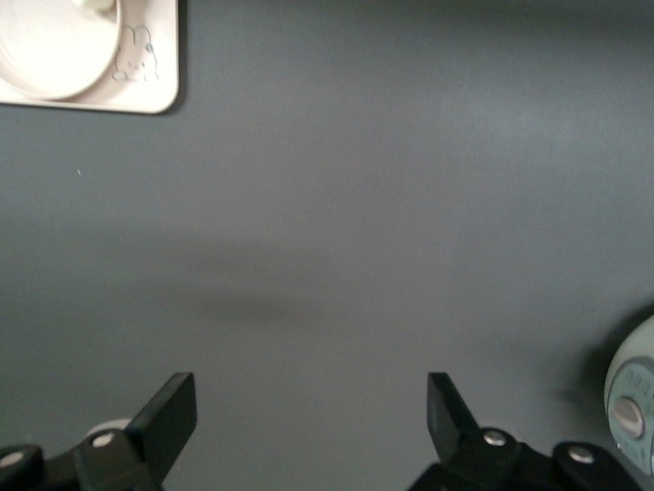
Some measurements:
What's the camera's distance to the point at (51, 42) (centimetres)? 48.5 centimeters
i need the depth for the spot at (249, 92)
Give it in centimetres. 47.3 centimeters
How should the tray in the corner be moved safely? Keep it level so the dish doesn't slide off.
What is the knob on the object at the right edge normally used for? Turning to adjust a setting
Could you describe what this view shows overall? A mostly bare grey surface is seen from above, with two black gripper fingers reaching in from the bottom edge. A pale tray with a line-drawn cartoon animal sits in the top left corner, holding a round, light-coloured dish. At the right edge, part of a rounded whitish object with a pale blue-green face and a knob is visible.
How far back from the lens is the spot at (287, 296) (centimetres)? 52.3 centimeters
